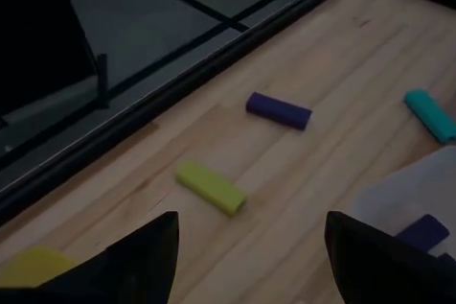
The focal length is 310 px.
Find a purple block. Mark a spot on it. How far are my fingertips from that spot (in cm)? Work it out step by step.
Where the fingertips would meet: pixel (254, 228), depth: about 11.0 cm
Purple block: pixel (280, 110), depth: about 36.5 cm
Forward = object depth - fingertip depth = 36.5 - 11.0 = 25.5 cm
Right of the fingertips: about 5.4 cm
Down from the fingertips: about -9.4 cm
Distance = sqrt(forward^2 + right^2 + down^2) = sqrt(25.5^2 + 5.4^2 + (-9.4)^2) = 27.7 cm
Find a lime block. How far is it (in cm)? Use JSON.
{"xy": [212, 187], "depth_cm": 31.3}
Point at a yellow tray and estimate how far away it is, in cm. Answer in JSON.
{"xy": [33, 268], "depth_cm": 22.0}
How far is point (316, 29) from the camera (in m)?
0.479
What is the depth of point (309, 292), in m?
0.266
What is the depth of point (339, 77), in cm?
41.6
